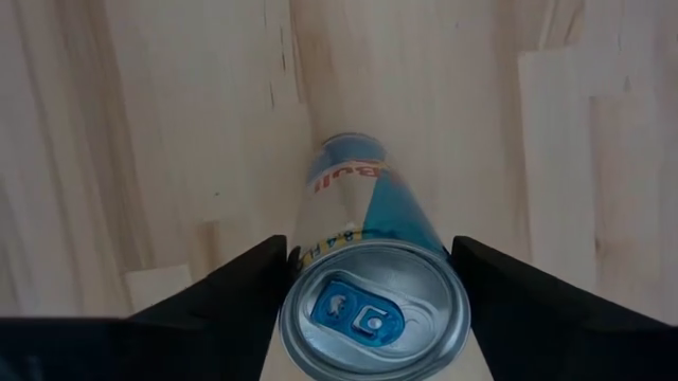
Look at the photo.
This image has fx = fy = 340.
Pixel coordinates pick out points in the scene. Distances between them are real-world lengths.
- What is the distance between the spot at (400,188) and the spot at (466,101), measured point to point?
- It's about 12.7 centimetres.
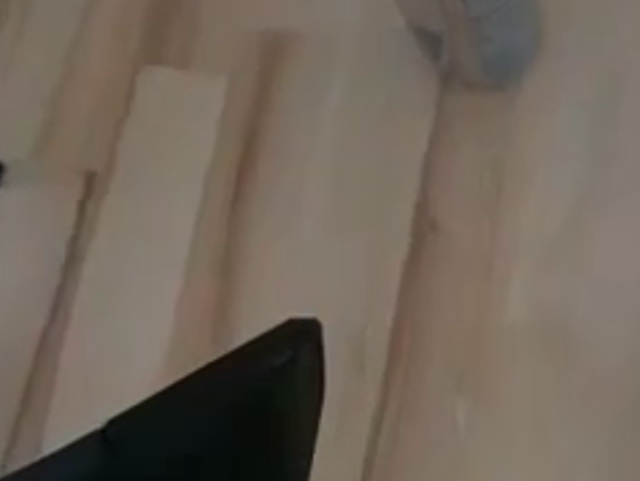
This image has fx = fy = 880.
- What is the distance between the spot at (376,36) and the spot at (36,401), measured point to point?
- It's about 21.1 centimetres.
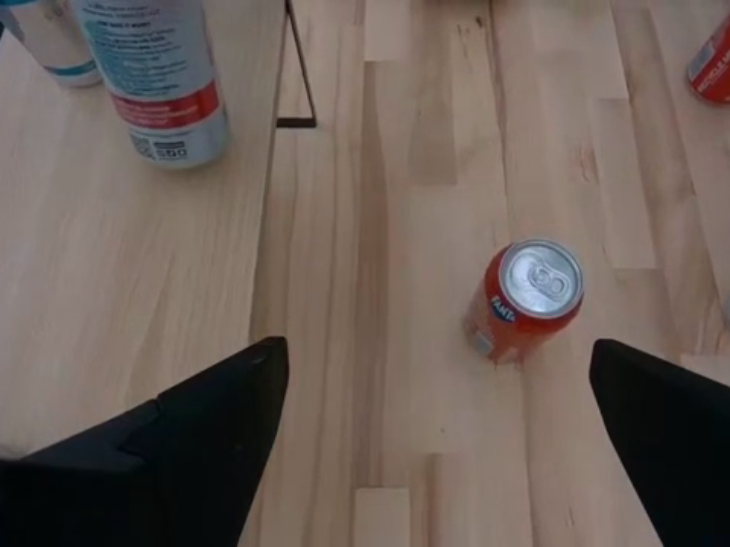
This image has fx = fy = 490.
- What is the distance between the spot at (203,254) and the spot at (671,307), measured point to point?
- It's about 38.8 centimetres.
